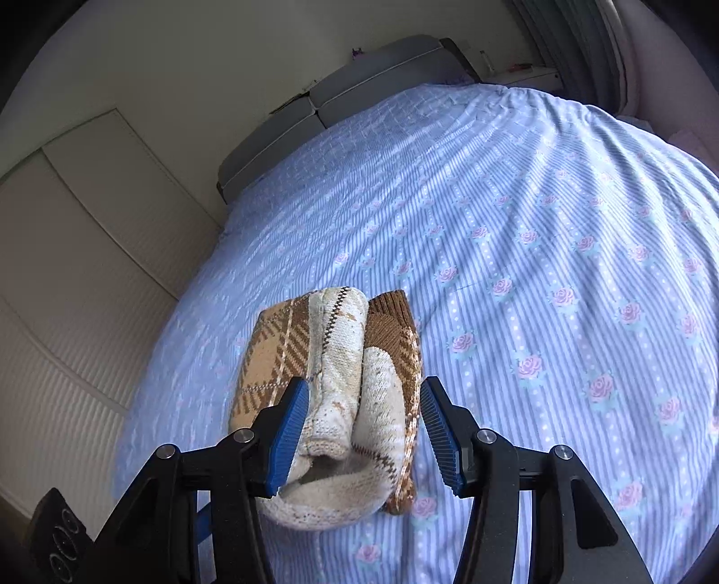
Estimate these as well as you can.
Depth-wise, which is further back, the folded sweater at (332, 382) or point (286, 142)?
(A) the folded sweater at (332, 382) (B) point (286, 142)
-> B
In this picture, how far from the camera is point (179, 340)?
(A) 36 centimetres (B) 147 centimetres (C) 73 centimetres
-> C
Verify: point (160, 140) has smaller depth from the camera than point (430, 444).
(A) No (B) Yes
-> A
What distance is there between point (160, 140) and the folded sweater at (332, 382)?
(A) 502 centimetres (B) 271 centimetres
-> B
